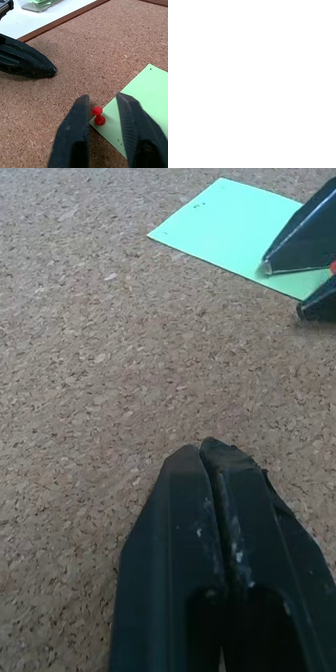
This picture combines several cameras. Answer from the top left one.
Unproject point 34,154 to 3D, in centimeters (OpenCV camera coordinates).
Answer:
(-3.4, 4.8, 9.5)

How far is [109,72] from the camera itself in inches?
5.05

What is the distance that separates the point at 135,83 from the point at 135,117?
0.170 ft

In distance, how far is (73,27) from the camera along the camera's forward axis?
7.89 inches

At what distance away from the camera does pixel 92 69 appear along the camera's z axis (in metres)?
0.136

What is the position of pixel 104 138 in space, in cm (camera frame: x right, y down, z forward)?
(1.4, 3.6, 9.1)

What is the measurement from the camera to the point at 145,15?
0.592 ft

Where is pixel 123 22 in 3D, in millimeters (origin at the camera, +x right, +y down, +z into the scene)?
(52, -81, 180)

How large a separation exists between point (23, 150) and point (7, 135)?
0.021m

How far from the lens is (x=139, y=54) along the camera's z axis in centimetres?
13.5

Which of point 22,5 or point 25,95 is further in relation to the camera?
point 22,5

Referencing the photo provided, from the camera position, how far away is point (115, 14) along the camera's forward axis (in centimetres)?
19.9

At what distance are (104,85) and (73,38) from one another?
3.62 inches

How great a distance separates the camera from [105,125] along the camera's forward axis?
9.6 centimetres

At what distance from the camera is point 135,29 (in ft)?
0.536

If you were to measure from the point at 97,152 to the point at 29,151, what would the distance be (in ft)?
0.159

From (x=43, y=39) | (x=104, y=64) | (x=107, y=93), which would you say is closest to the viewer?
(x=107, y=93)

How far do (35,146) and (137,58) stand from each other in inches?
4.54

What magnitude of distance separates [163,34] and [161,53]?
1.32 inches

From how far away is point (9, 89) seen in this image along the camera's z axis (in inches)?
5.68

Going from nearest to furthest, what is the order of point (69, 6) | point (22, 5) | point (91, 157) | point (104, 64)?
point (91, 157) < point (104, 64) < point (69, 6) < point (22, 5)

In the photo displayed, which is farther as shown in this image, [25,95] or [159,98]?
[25,95]

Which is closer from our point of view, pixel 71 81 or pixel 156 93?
pixel 156 93
